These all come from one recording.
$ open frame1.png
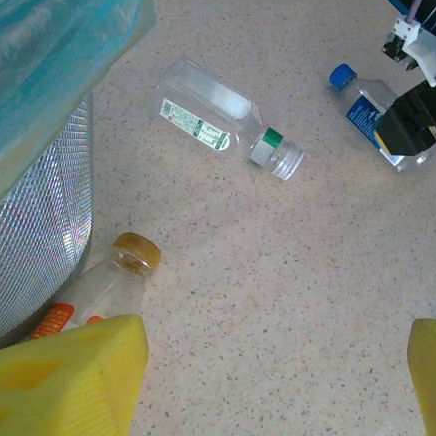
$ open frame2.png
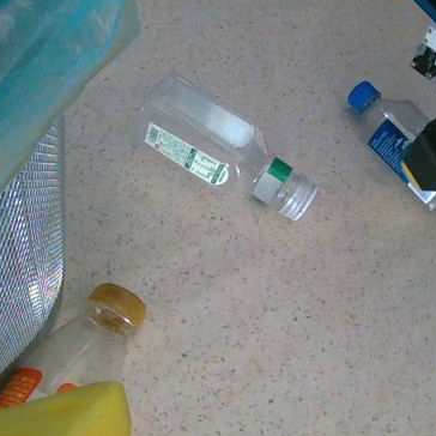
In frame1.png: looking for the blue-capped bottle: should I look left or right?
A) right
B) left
A)
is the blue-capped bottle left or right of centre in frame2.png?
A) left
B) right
B)
